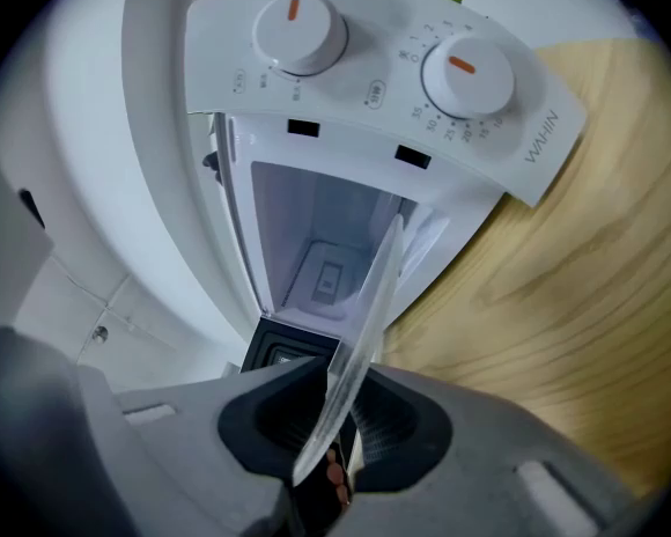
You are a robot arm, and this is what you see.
(1) From where the camera stands, is the point at <332, 157> or the point at <307, 244> closer?
Solution: point at <332, 157>
(2) Which is further into the scene, the point at <250, 234> or the point at <491, 191>?
Solution: point at <250, 234>
(3) Quick one: depth of the point at <459, 203>? (in millimetres)
Solution: 119
(4) Would you say the point at <265, 161> sits under 200 mm away from the camera? Reply YES or NO.
Solution: YES
(5) 68 mm: is the point at <483, 316> farther than that from the camera? Reply YES or NO.
Solution: YES
(6) Distance between the point at <265, 161> and the point at <491, 191> please
(in millimetres)
Solution: 184
(7) How far from the point at <459, 203> is the point at <483, 316>? (in millimetres)
Solution: 101
